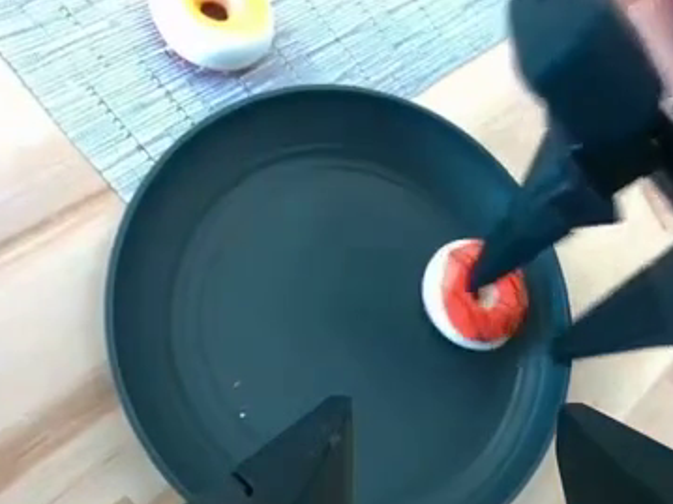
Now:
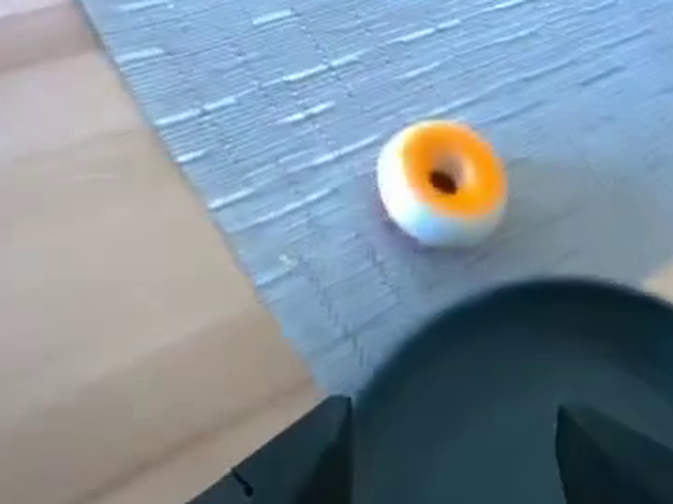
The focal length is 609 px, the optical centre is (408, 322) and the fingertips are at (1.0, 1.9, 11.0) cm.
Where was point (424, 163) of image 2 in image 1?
out of view
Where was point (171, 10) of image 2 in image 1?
out of view
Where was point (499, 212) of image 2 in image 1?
[269, 35]
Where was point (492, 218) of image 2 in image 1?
[262, 40]
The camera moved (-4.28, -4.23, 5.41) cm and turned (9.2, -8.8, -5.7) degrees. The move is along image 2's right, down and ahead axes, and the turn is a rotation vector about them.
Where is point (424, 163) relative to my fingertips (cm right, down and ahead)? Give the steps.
Same point in image 1: out of view, so can't triangulate
Depth ~ 22.4 cm
Right of the camera = (x - centre x) * depth / focal length = (424 - 408) * 22.4 / 609 = 0.6 cm
Down from the camera = (y - centre y) * depth / focal length = (163 - 322) * 22.4 / 609 = -5.8 cm
Offset = (right, down, depth) - fingertips = (0.6, -5.8, 22.4) - (1.0, 1.9, 11.0) = (-0.4, -7.7, 11.4) cm
Is that point where the fingertips would close? no
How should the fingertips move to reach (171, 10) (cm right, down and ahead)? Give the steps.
Same point in image 1: out of view, so can't triangulate
Depth ~ 22.7 cm
Right of the camera ~ -8.9 cm
Down from the camera ~ -11.8 cm
Offset = (right, down, depth) - fingertips = (-8.9, -11.8, 22.7) - (1.0, 1.9, 11.0) = (-9.9, -13.7, 11.7) cm
Is that point where the fingertips would close? no
